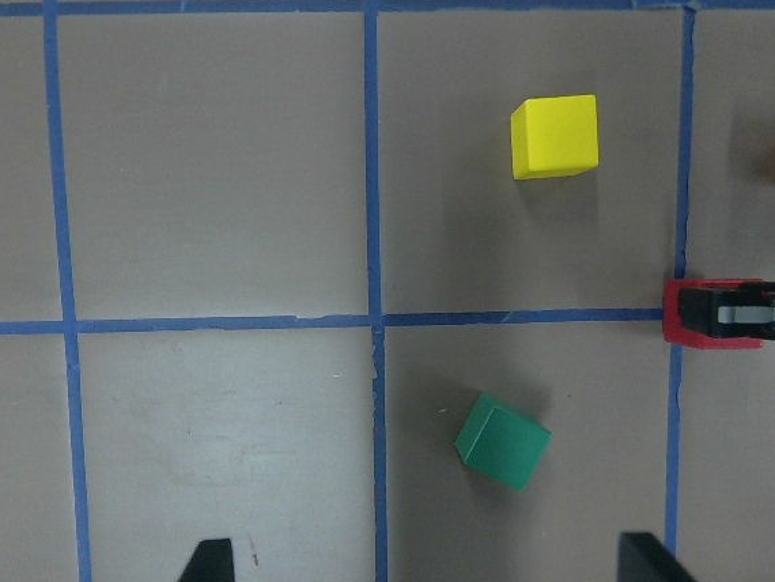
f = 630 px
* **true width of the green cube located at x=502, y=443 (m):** 0.060
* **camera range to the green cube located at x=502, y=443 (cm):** 45.9
